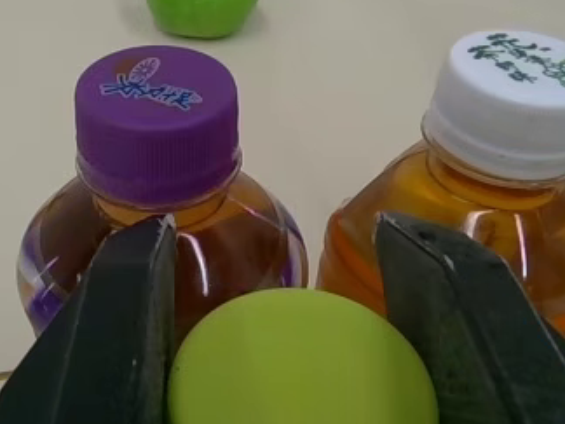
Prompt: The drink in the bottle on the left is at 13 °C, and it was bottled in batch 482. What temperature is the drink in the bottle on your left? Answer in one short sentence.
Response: The drink in the left bottle is at 13 °C.

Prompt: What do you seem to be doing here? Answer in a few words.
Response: Gripping a green object

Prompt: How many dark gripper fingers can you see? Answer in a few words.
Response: Two fingers

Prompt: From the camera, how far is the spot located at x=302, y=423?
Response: 7.3 cm

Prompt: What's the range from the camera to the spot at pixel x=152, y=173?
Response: 11.5 cm

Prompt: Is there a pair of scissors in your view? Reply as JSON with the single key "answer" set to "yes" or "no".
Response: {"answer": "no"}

